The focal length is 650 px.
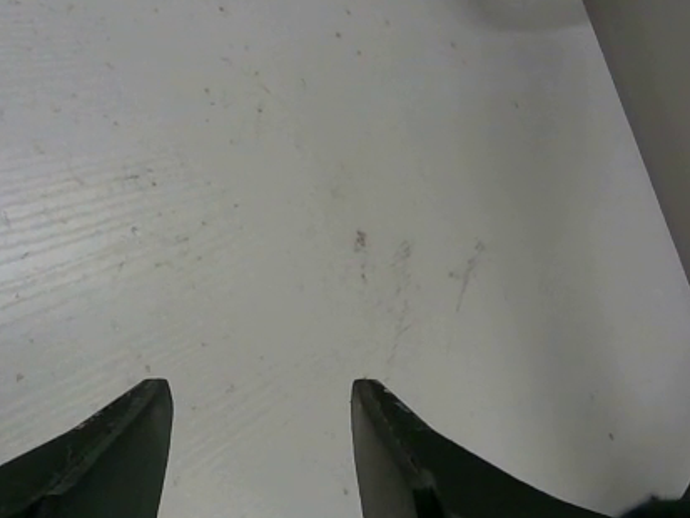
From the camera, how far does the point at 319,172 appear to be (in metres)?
0.308

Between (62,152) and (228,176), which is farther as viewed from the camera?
(228,176)

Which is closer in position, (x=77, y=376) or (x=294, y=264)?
(x=77, y=376)

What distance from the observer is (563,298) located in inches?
17.37

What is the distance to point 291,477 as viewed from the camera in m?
0.251

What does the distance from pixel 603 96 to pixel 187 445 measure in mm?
481

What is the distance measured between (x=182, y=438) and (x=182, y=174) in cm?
10.1

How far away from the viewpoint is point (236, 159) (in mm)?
274

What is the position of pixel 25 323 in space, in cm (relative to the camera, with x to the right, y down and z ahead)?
(-10.1, 2.0, 19.5)

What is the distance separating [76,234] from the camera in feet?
0.707

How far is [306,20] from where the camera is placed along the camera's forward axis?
1.081 ft

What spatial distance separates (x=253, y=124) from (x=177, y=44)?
0.045 metres

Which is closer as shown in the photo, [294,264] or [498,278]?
[294,264]

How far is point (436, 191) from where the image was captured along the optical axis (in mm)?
370

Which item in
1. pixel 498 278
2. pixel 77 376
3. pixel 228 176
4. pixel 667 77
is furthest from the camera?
pixel 667 77

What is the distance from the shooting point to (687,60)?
605mm

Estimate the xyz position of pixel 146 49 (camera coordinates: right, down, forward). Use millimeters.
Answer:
(-78, -82, 257)

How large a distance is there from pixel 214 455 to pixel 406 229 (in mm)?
163

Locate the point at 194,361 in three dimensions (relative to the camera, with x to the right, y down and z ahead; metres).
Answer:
(-0.056, 0.038, 0.234)

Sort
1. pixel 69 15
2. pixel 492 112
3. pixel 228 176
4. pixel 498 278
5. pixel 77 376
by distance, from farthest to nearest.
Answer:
1. pixel 492 112
2. pixel 498 278
3. pixel 228 176
4. pixel 69 15
5. pixel 77 376

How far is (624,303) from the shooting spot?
50.4cm

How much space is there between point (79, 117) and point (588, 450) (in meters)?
0.356

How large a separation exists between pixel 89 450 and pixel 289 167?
213 millimetres
